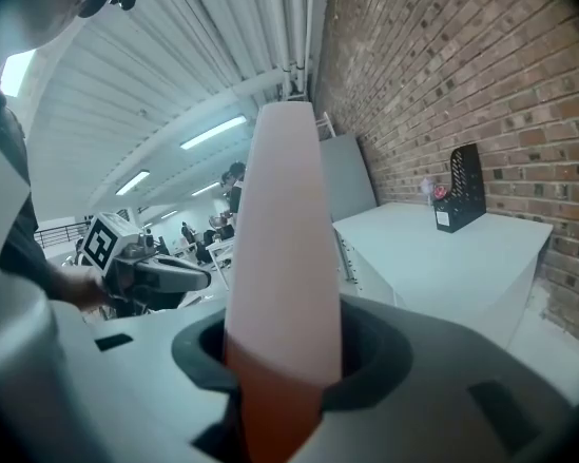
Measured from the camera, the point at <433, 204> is 0.51 meters away.
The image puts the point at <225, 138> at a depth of 3.10 meters.
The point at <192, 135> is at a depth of 2.23 meters.
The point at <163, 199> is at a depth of 4.05 meters.
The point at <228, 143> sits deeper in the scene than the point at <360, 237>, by 2.55 meters.
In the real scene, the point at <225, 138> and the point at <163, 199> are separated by 2.80 meters, point to point.
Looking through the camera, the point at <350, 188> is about 1.45 meters away.
